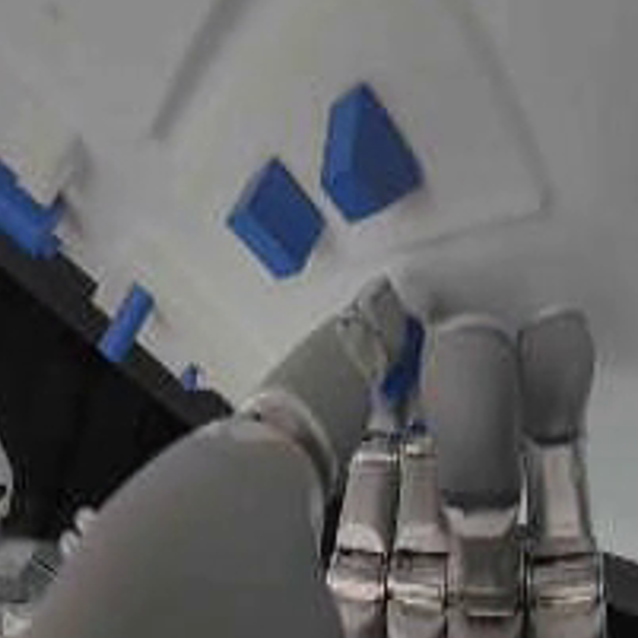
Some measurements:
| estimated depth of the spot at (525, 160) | 80 millimetres. |
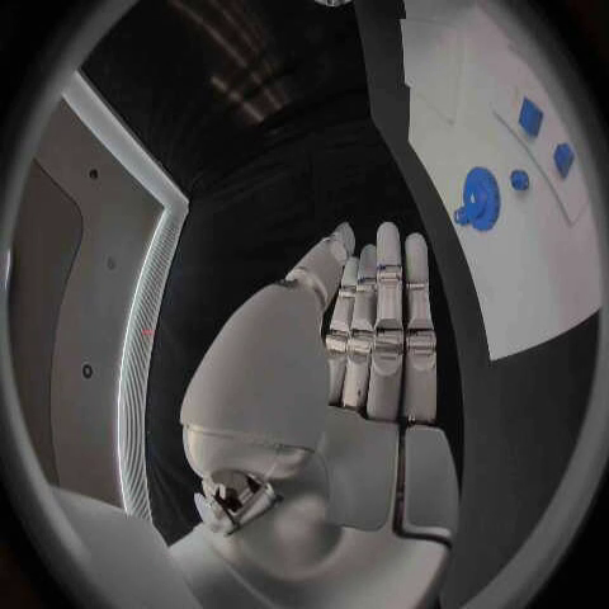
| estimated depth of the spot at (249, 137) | 1083 millimetres. |
